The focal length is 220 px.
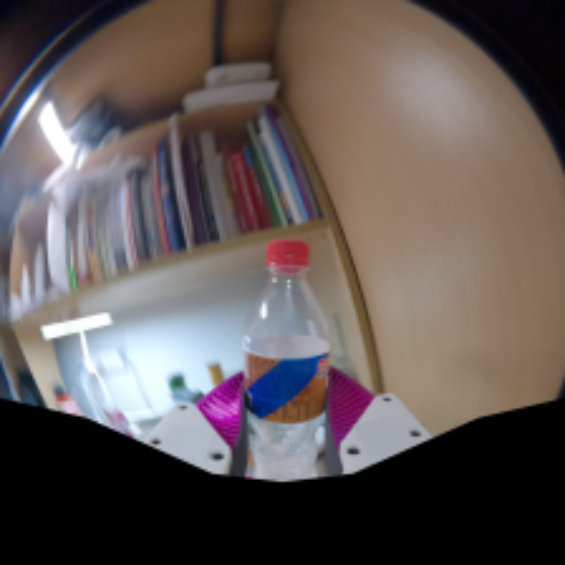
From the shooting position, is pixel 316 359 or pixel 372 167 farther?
pixel 372 167

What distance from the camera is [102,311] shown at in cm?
45.7

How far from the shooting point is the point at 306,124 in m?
0.372

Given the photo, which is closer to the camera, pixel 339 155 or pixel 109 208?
pixel 339 155

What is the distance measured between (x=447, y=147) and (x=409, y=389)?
0.317 metres

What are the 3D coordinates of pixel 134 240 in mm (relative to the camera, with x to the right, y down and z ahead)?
(-301, -82, 365)

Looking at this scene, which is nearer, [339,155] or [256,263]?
[339,155]

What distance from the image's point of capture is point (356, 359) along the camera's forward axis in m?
0.383

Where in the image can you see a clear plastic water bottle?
(288, 354)

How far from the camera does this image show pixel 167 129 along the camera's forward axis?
1.277ft

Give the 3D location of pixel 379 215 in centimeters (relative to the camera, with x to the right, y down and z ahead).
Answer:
(12.8, -8.8, 26.7)

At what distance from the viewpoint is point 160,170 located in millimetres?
363

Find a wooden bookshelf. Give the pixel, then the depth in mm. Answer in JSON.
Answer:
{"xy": [177, 253], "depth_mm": 330}

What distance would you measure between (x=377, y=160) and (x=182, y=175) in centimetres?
34.1

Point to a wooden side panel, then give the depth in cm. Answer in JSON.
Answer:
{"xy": [430, 203], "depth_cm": 17.7}

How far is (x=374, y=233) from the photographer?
28.8 cm

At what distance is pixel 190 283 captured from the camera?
509 millimetres

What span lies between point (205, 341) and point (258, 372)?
0.656 meters

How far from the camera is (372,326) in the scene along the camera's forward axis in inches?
13.65

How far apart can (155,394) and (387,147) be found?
91.2cm
